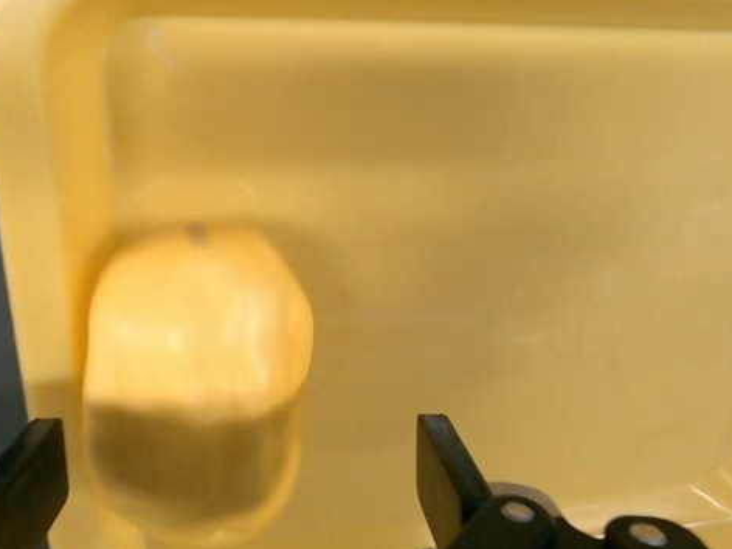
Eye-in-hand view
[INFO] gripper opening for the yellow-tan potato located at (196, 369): 0.06 m
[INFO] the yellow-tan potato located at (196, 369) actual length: 0.09 m
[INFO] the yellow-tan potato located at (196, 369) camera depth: 0.15 m
